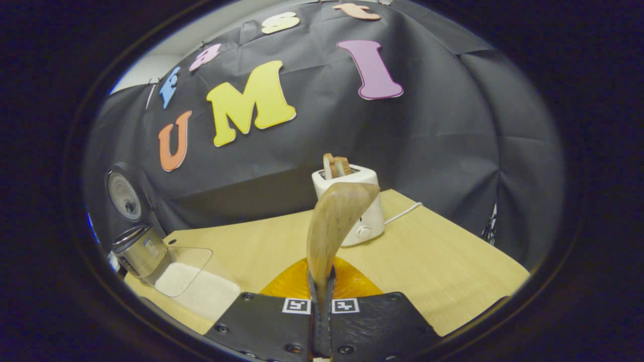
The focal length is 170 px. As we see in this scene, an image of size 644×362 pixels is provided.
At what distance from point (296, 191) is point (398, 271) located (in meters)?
0.432

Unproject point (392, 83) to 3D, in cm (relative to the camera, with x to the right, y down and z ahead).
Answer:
(22.3, -39.1, 35.8)

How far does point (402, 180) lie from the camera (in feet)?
1.726

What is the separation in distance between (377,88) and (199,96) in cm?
75.0

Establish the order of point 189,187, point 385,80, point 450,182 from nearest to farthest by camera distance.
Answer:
point 385,80 < point 450,182 < point 189,187

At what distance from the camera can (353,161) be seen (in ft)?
1.665

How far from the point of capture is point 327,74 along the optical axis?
386 mm

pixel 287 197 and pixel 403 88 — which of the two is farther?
pixel 287 197

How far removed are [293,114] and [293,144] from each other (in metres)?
0.110

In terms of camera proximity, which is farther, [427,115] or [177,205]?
[177,205]

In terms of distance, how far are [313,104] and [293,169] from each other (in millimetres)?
246

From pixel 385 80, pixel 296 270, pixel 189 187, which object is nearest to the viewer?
pixel 296 270

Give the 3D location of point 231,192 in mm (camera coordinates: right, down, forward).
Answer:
(-339, -14, 581)

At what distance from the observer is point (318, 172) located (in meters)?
0.463

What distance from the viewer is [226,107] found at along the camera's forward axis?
47.2 centimetres

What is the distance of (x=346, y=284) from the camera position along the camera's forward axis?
3.63 inches

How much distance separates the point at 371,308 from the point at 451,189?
580mm

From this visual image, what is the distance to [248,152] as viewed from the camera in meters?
0.521

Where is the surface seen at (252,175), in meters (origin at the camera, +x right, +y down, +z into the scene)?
(-0.235, -0.082, 0.547)

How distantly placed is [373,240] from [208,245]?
0.539 meters

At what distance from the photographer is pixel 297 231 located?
1.547 feet

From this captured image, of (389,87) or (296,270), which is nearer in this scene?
(296,270)

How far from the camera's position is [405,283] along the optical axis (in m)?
0.206
